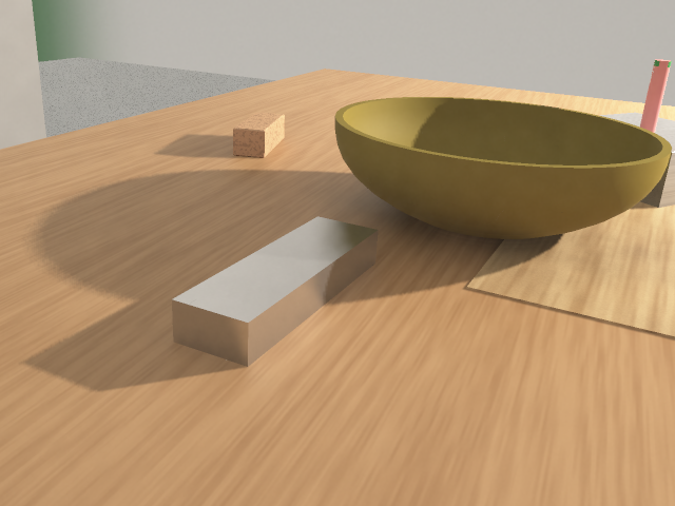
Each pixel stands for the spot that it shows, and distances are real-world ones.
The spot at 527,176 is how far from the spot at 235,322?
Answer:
about 144mm
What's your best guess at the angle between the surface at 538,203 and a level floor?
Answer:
about 66°
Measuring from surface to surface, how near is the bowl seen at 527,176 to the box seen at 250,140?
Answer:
about 81mm
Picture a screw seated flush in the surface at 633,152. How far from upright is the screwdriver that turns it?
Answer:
about 75°
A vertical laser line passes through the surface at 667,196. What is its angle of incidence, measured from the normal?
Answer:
about 89°
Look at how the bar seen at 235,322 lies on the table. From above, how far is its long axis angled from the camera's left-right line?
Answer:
about 63°
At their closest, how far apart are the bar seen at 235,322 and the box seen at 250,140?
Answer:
about 168mm
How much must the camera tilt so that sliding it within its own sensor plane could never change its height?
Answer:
about 68°
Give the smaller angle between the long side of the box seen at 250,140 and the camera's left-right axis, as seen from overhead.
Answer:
about 82°
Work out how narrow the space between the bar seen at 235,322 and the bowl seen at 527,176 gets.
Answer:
about 26mm
